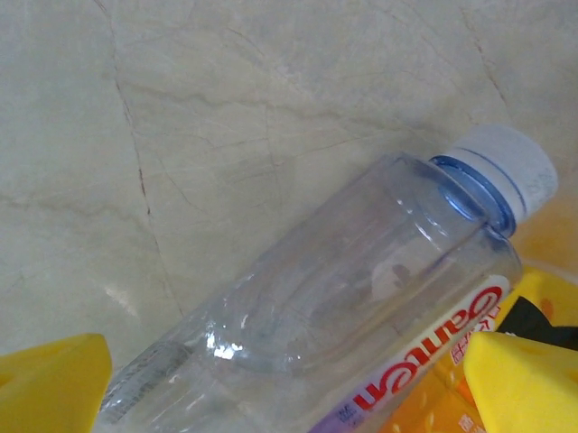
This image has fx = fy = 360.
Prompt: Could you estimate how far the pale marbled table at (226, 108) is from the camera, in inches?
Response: The depth is 5.1 inches.

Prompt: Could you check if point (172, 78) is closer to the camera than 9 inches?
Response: yep

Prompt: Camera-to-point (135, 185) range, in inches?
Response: 5.1 inches or so.

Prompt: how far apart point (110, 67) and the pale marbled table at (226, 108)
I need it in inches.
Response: approx 1.7 inches

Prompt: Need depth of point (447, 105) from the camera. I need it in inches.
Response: The depth is 5.3 inches.

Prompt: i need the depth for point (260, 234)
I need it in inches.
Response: 5.3 inches or so.

